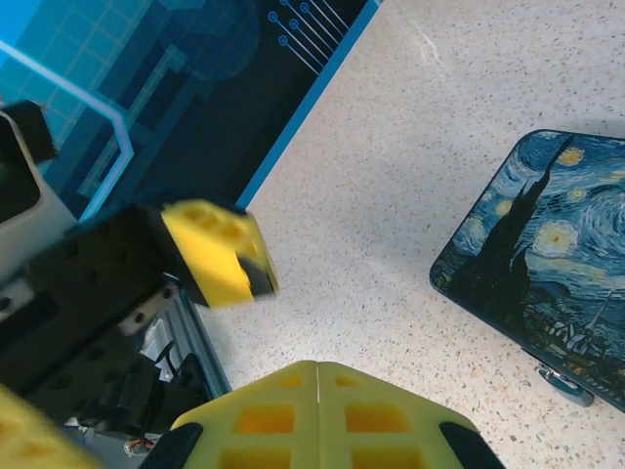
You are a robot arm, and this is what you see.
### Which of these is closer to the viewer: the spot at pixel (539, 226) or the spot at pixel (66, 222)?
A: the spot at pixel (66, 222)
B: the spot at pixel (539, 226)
A

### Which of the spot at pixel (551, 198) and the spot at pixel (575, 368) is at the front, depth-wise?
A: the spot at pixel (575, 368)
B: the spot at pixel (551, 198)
A

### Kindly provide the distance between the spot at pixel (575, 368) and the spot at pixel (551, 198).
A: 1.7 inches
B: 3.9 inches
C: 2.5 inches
B

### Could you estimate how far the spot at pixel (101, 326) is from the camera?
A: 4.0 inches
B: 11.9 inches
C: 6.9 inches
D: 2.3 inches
C

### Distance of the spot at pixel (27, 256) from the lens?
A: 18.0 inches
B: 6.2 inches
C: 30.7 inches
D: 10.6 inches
B

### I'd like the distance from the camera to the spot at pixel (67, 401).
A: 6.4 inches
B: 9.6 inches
A

